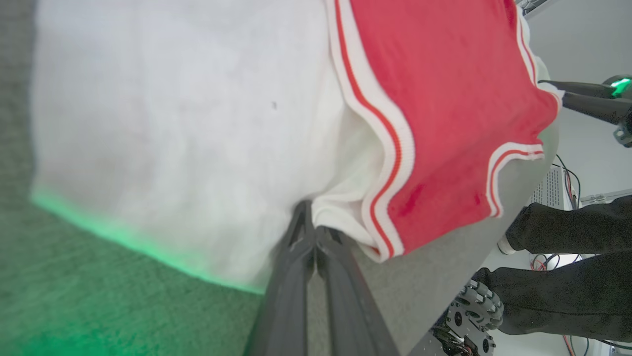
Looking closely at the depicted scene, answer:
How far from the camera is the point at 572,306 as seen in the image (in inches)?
18.21

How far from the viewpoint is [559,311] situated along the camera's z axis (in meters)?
0.48

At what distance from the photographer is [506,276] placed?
1.883 feet

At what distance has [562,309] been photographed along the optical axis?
47.4cm

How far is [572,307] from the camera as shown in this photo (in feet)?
1.52

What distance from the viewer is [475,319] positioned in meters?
0.45

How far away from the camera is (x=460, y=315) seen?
443 mm

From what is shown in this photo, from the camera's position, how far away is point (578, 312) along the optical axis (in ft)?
1.49
